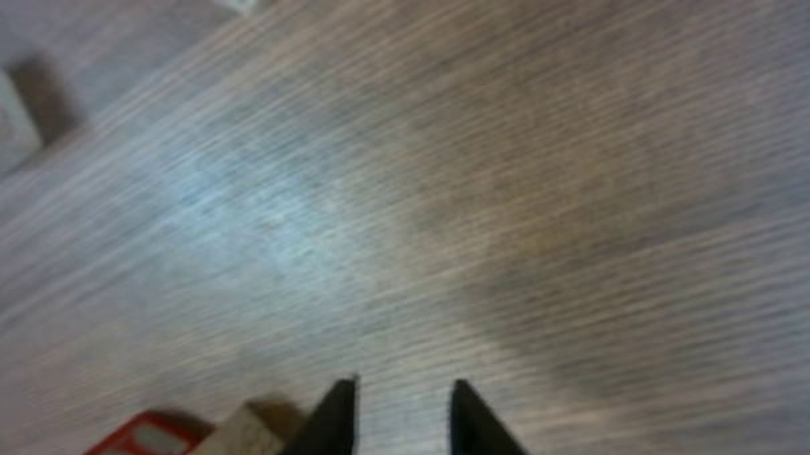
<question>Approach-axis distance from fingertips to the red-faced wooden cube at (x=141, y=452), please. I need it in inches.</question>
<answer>1.5 in.</answer>
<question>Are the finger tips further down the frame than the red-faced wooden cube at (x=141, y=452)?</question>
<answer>No.</answer>
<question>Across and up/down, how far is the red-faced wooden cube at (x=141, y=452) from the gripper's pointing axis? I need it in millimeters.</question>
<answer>96 mm to the left, then 65 mm down.</answer>
